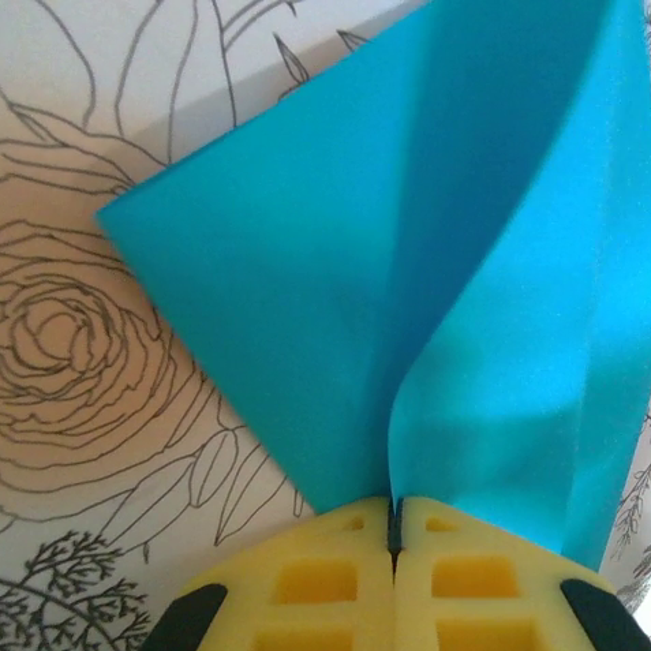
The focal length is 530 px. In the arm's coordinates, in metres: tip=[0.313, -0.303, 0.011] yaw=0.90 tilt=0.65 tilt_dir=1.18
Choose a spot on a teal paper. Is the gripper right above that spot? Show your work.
Teal paper: at (411, 266)
Spot straight below the gripper: (387, 519)
Gap right in the image ≈ 0.000 m
Gap up in the image ≈ 0.046 m
Image right, in the arm's axes = (cos(yaw), sin(yaw)) = (cos(0.90), sin(0.90)) = (0.622, 0.783)
Image up, in the arm's axes = (-sin(yaw), cos(yaw)) = (-0.783, 0.622)
Move = gap right × image right + gap up × image up = 0.000 × (0.622, 0.783) + 0.046 × (-0.783, 0.622) = (-0.036, 0.029) m
Target = tip + move = (0.313, -0.303) + (-0.036, 0.029) = (0.277, -0.274) m
Length of the move = √((-0.036)² + 0.029²) = 0.046 m
Lined up (within 0.02 m)? 0.046 ≥ 0.02, so no
